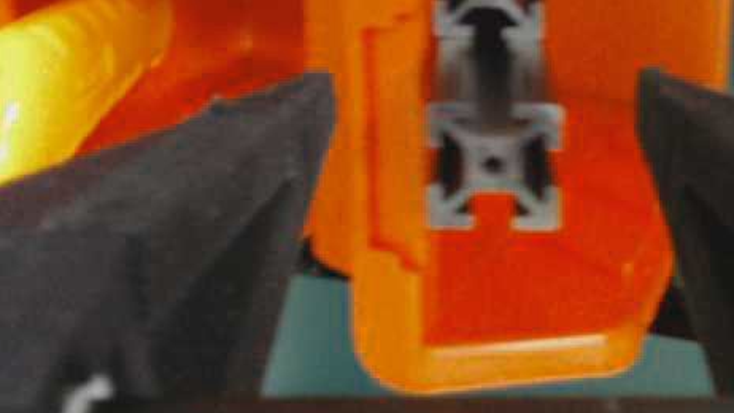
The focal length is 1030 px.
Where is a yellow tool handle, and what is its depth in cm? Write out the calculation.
Position in the image: (61, 65)
Edge pixels: (40, 10), (91, 134)
Size in pixels = √((91 − 40)² + (134 − 10)²) = 134 px
Actual size ≈ 3.1 cm
Depth = focal length × actual size / size in pixels = 1030 × 3.1 / 134 = 23.8 cm
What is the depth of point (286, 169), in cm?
12.6
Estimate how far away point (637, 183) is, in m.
0.289
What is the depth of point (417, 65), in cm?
19.2
